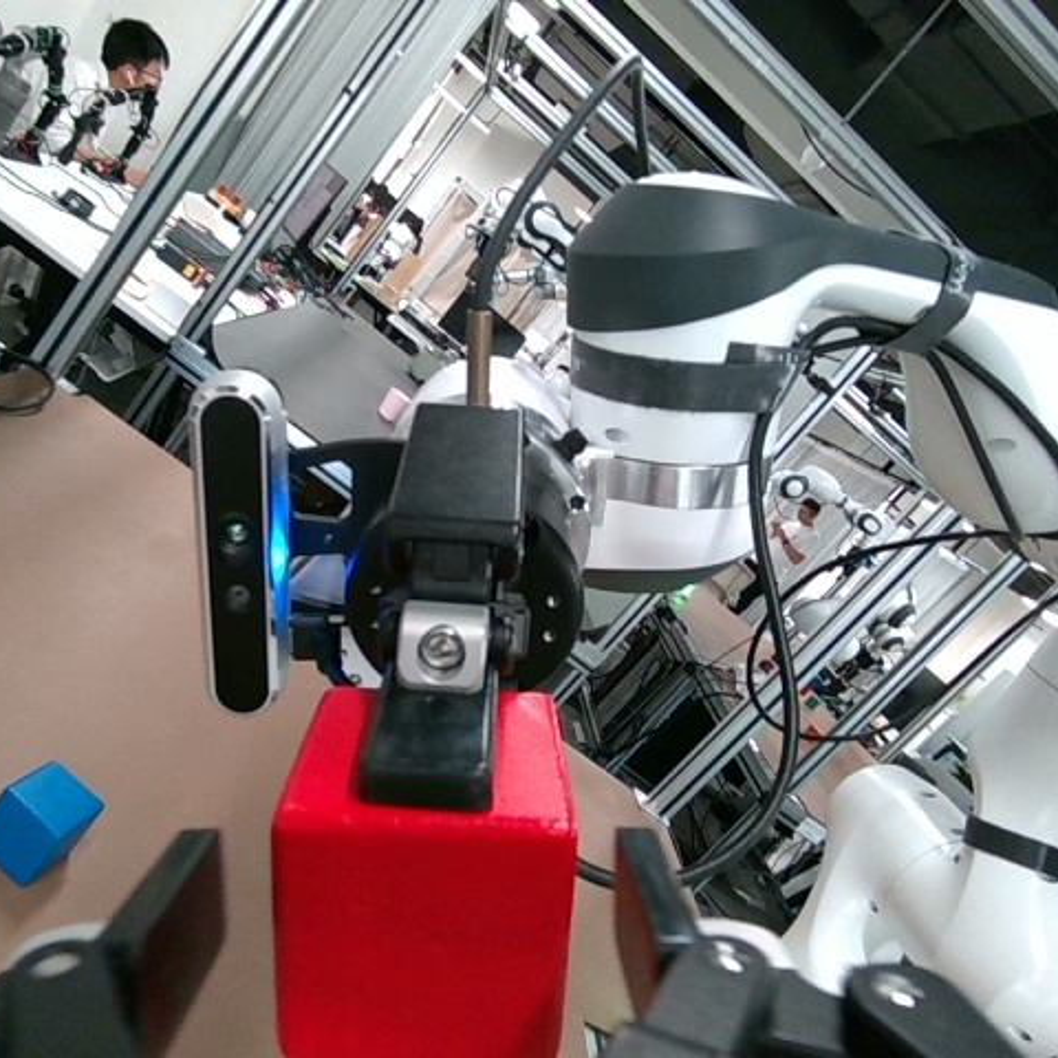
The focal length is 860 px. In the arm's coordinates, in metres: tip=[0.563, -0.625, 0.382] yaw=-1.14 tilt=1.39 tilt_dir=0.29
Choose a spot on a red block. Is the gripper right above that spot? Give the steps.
Red block: at (424, 920)
Where the gripper would land: (418, 861)
Gap right in the image ≈ -0.004 m
Gap up in the image ≈ -0.027 m
Image right, in the arm's axes = (cos(yaw), sin(yaw)) = (cos(-1.14), sin(-1.14)) = (0.418, -0.909)
Image up, in the arm's axes = (-sin(yaw), cos(yaw)) = (0.909, 0.418)
Move = gap right × image right + gap up × image up = -0.004 × (0.418, -0.909) + (-0.027) × (0.909, 0.418) = (-0.026, -0.008) m
Goal = tip + move = (0.563, -0.625) + (-0.026, -0.008) = (0.537, -0.633) m
Length of the move = √((-0.026)² + (-0.008)²) = 0.027 m
Lined up (within 0.02 m)? 0.027 ≥ 0.02, so no
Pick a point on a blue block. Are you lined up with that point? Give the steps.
Blue block: at (47, 810)
Where the gripper would land: (418, 861)
Gap right in the image ≈ -0.069 m
Gap up in the image ≈ 0.301 m
Image right, in the arm's axes = (cos(yaw), sin(yaw)) = (cos(-1.14), sin(-1.14)) = (0.418, -0.909)
Image up, in the arm's axes = (-sin(yaw), cos(yaw)) = (0.909, 0.418)
Move = gap right × image right + gap up × image up = -0.069 × (0.418, -0.909) + 0.301 × (0.909, 0.418) = (0.245, 0.189) m
Goal = tip + move = (0.563, -0.625) + (0.245, 0.189) = (0.808, -0.436) m
Length of the move = √(0.245² + 0.189²) = 0.309 m
Lined up (within 0.02 m)? 0.309 ≥ 0.02, so no
